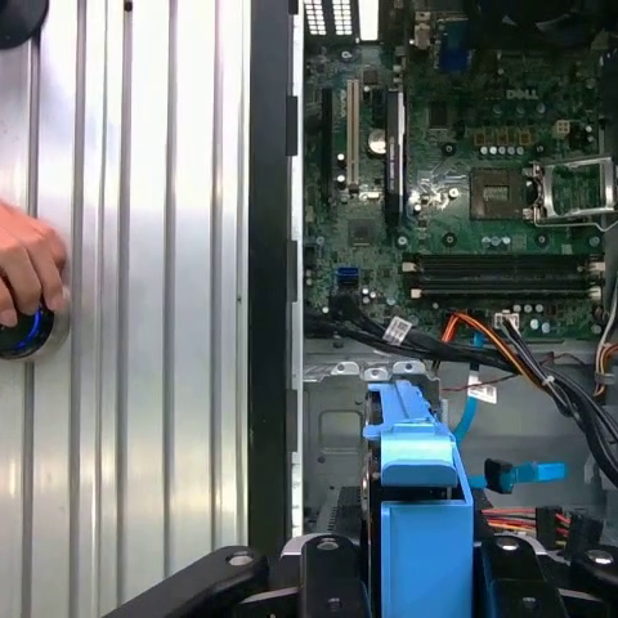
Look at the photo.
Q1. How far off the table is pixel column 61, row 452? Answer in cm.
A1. 0 cm

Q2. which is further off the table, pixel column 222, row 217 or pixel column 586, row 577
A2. Pixel column 586, row 577

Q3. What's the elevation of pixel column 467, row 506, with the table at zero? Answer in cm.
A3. 31 cm

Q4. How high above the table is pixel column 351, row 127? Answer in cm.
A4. 3 cm

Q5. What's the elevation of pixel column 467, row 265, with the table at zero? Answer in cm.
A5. 2 cm

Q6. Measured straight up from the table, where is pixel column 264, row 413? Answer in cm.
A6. 17 cm

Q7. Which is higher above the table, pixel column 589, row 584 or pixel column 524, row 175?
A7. Pixel column 589, row 584

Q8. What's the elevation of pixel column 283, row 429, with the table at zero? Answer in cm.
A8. 17 cm

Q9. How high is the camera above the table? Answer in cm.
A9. 43 cm

